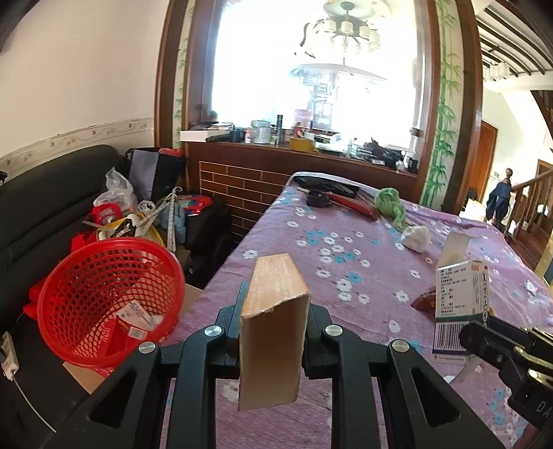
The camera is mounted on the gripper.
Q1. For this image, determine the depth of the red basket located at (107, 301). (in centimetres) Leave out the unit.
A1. 26.5

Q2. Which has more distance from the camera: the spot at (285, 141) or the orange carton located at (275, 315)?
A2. spot at (285, 141)

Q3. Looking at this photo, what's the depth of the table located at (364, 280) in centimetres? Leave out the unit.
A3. 31.1

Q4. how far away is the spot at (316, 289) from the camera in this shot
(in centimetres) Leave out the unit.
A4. 28.6

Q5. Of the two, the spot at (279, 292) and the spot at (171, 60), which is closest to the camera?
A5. spot at (279, 292)

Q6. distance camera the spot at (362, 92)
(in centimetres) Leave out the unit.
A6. 88.3

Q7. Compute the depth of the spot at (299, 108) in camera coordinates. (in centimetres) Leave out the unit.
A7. 101.3

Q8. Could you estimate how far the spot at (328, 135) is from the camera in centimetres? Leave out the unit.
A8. 93.3

